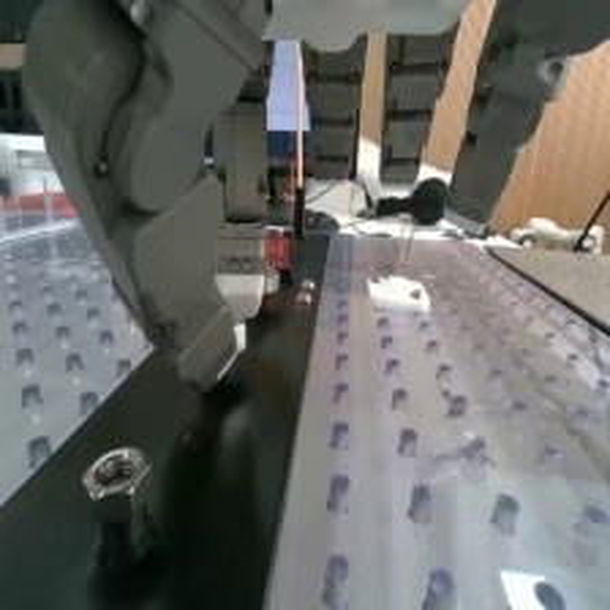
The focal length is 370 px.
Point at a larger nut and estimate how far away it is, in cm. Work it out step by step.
Pixel: (118, 483)
Edge pixels: (109, 452), (132, 513)
Apparent span = √((132 - 109)² + (513 - 452)²) = 65 px
Physical span ≈ 1.4 cm
Distance = focal length × physical span / apparent span = 370 × 1.4 / 65 = 8.0 cm
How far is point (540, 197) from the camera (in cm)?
257.5
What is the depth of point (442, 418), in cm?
14.5
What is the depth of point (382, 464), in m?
0.122
